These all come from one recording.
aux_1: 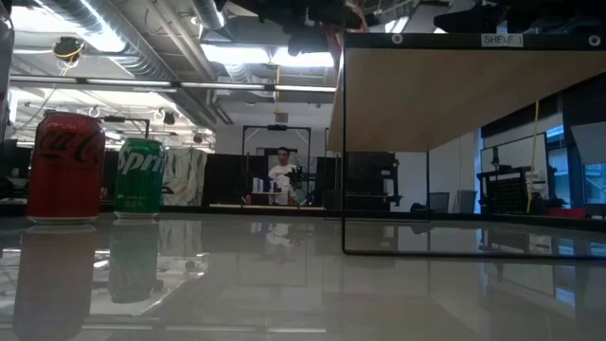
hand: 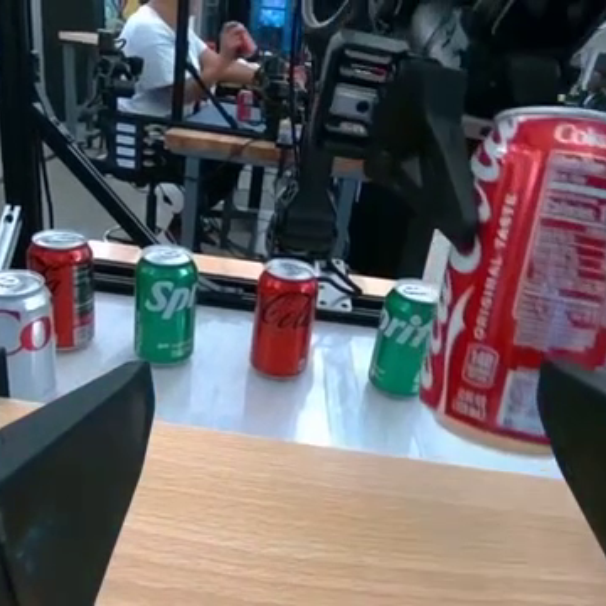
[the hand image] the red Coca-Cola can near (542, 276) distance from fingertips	12 cm
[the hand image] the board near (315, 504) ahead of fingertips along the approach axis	11 cm
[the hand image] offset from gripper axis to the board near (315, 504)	left 0 cm; down 13 cm
